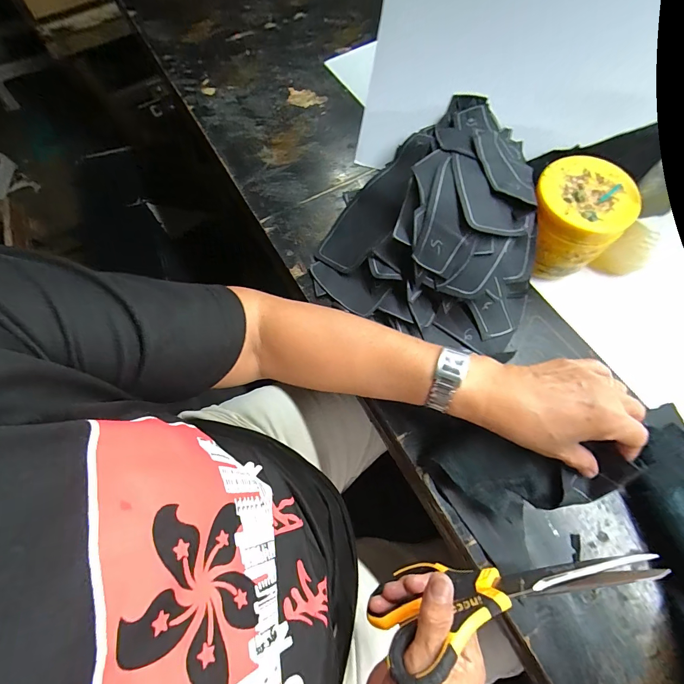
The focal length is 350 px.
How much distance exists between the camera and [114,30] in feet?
3.533

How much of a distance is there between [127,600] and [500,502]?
0.897 ft

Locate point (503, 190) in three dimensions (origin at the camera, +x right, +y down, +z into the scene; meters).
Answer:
(0.149, -0.140, 0.323)

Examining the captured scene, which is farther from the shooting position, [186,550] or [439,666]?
[439,666]

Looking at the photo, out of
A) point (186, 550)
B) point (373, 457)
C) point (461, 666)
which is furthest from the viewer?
point (373, 457)

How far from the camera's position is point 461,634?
0.770 feet

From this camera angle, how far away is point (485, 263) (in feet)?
1.104

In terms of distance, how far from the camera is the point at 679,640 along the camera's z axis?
10.81 inches

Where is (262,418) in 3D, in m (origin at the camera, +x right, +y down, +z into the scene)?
(-0.104, 0.100, 0.460)

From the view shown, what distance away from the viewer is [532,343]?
0.371 metres

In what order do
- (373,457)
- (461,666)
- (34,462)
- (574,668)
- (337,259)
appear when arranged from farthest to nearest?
(373,457) → (337,259) → (574,668) → (461,666) → (34,462)

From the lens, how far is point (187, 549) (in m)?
0.180

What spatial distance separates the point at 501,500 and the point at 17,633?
310mm

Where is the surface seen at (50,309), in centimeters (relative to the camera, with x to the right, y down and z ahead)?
(-15.2, -1.7, 18.3)

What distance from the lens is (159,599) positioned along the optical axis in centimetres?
16.0

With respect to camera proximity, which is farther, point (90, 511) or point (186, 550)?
point (186, 550)

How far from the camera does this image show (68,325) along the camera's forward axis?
18.7cm

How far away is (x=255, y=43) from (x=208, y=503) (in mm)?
704

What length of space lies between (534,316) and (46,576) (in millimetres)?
424

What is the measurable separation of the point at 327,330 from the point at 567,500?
0.848 feet

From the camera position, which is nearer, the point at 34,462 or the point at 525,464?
the point at 34,462

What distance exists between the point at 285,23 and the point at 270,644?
81.7 centimetres

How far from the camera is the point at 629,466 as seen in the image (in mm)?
291
